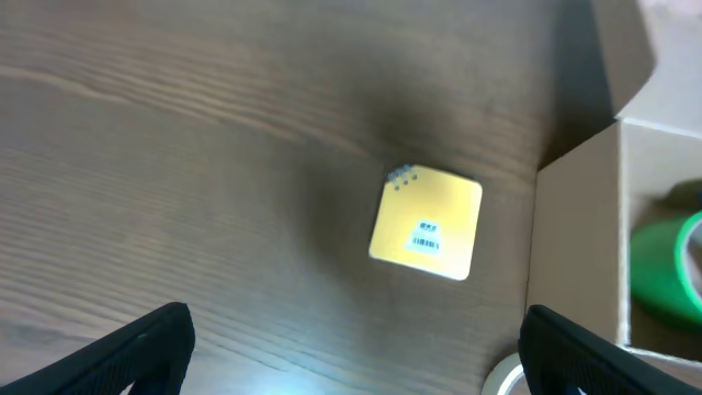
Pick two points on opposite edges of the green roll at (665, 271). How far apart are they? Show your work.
Physical size ≈ 7.8 cm
Edges: (665, 219), (665, 322)
Size in pixels = 322 − 219 = 103 px
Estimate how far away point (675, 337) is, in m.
0.277
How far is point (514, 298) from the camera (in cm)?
28.2
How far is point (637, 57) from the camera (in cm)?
21.4
